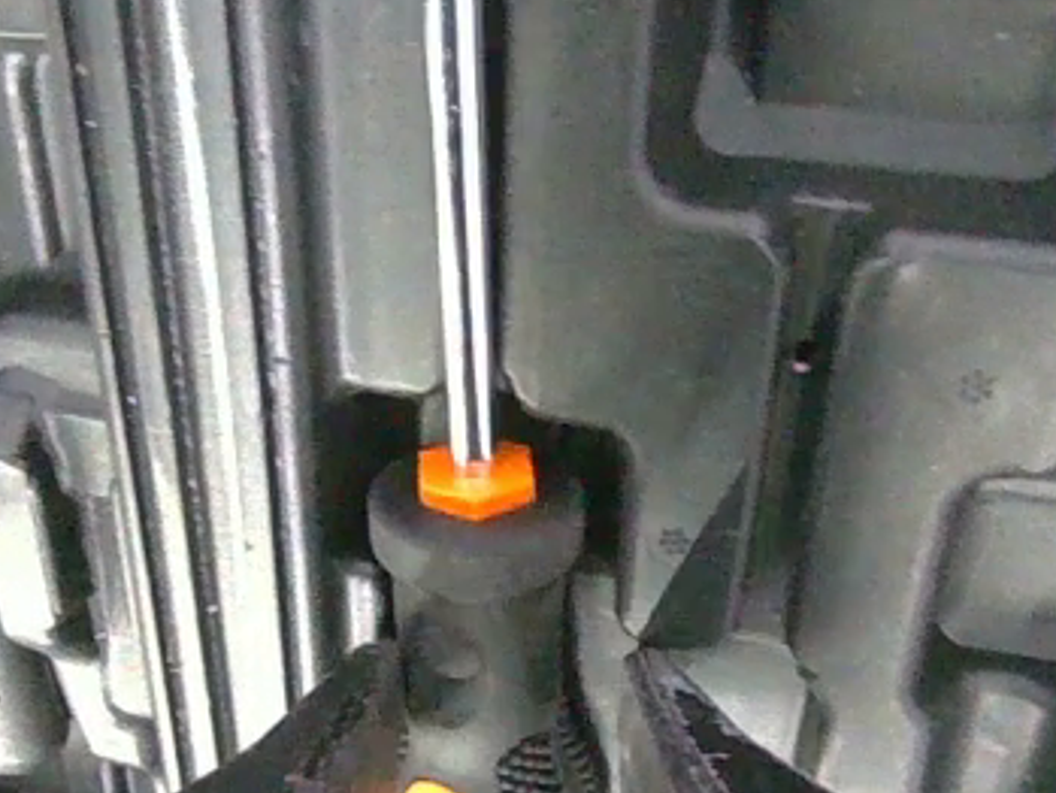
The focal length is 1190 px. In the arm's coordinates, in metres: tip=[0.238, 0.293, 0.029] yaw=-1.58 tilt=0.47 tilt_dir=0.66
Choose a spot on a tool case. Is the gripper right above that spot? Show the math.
Tool case: at (981, 192)
Going straight down, the gripper lands at: (507, 664)
Error right in the image ≈ 0.045 m
Error up in the image ≈ 0.060 m
Image right, in the arm's axes = (cos(yaw), sin(yaw)) = (cos(-1.58), sin(-1.58)) = (-0.009, -1.000)
Image up, in the arm's axes = (-sin(yaw), cos(yaw)) = (1.000, -0.009)
Move = error right × image right + error up × image up = 0.045 × (-0.009, -1.000) + 0.060 × (1.000, -0.009) = (0.060, -0.046) m
New position = tip + move = (0.238, 0.293) + (0.060, -0.046) = (0.298, 0.247) m
Length of the move = √(0.060² + (-0.046)²) = 0.076 m
Lined up (within 0.02 m)? 0.076 ≥ 0.02, so no
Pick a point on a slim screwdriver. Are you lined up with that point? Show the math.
Slim screwdriver: at (473, 525)
Going straight down, the gripper lands at: (507, 664)
Error right in the image ≈ -0.002 m
Error up in the image ≈ 0.024 m
Image right, in the arm's axes = (cos(yaw), sin(yaw)) = (cos(-1.58), sin(-1.58)) = (-0.009, -1.000)
Image up, in the arm's axes = (-sin(yaw), cos(yaw)) = (1.000, -0.009)
Move = error right × image right + error up × image up = -0.002 × (-0.009, -1.000) + 0.024 × (1.000, -0.009) = (0.024, 0.002) m
New position = tip + move = (0.238, 0.293) + (0.024, 0.002) = (0.262, 0.295) m
Length of the move = √(0.024² + 0.002²) = 0.024 m
Lined up (within 0.02 m)? 0.024 ≥ 0.02, so no
